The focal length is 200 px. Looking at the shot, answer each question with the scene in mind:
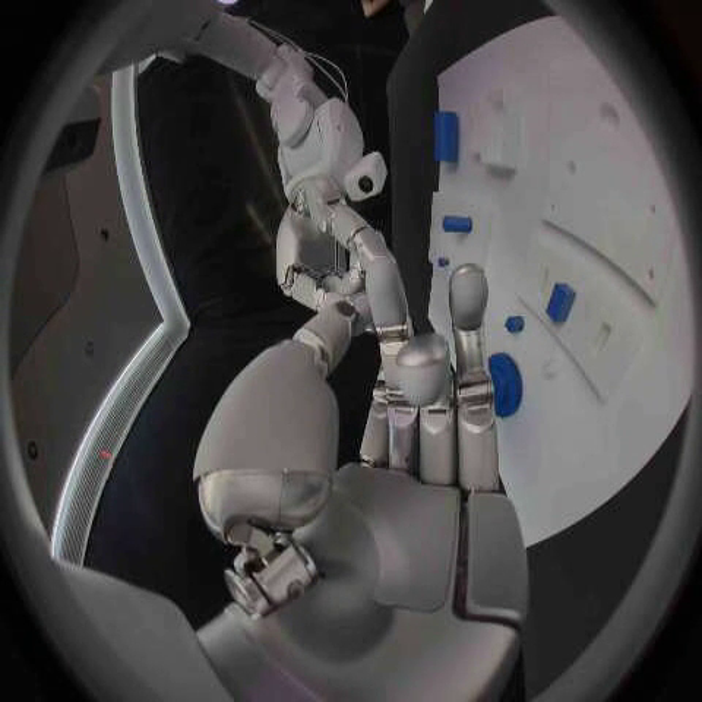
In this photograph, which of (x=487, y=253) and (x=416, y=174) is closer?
(x=487, y=253)

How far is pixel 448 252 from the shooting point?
0.919 ft

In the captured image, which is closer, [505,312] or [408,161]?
[505,312]

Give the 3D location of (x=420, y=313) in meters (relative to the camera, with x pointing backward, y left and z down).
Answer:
(-0.524, -0.187, -0.088)

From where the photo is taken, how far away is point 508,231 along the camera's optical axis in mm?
155

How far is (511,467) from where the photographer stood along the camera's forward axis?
0.18m

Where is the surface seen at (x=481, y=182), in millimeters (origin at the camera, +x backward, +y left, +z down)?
(-174, -158, -169)

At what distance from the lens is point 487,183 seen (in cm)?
16.5

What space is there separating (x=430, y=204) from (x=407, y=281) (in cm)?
27.8

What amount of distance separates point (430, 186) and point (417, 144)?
105 millimetres

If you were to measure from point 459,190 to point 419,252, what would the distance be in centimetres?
24.4

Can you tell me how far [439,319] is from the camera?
1.275 ft

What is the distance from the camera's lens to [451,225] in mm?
203

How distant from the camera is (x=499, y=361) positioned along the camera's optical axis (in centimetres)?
19.0

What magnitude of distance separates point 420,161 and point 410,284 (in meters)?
0.30

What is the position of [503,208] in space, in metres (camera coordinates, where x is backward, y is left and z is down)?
(-0.152, -0.163, -0.126)

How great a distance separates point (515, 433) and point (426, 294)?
34.5 cm

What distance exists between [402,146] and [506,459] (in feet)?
1.96

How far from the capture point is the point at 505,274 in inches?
6.81

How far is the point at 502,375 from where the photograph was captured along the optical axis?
182mm

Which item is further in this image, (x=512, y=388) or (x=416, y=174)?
(x=416, y=174)
